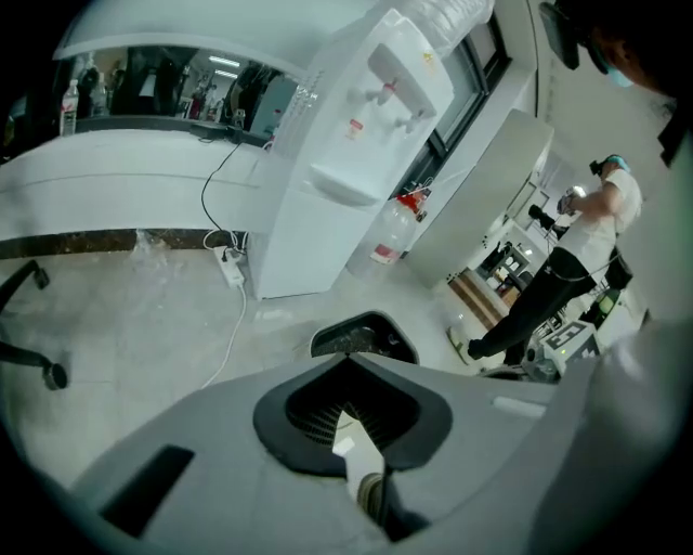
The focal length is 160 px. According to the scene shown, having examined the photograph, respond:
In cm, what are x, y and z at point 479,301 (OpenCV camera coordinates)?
(164.9, 36.4, 171.3)

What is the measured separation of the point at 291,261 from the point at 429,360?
794mm

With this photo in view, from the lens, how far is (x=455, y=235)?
4.149 ft

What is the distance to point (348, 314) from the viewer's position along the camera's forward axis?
2.261 ft

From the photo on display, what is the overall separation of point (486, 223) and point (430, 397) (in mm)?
1571

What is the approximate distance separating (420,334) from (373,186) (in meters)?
0.802

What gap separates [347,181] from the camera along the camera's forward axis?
1.103 ft

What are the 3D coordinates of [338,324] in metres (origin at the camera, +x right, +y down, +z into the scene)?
(-0.020, 0.112, 0.343)

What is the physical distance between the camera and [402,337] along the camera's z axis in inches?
16.19

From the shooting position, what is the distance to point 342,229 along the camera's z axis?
46.7 centimetres

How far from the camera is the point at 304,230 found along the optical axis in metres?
0.401

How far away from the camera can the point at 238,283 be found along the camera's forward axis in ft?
1.653

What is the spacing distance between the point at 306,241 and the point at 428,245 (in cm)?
134.5

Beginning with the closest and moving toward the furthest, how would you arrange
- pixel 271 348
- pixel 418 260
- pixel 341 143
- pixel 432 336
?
pixel 341 143 → pixel 271 348 → pixel 432 336 → pixel 418 260

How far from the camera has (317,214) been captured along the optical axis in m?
0.384

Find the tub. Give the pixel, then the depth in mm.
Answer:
(363,337), 430 mm

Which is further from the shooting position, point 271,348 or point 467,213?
point 467,213

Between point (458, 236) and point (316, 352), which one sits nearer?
point (316, 352)
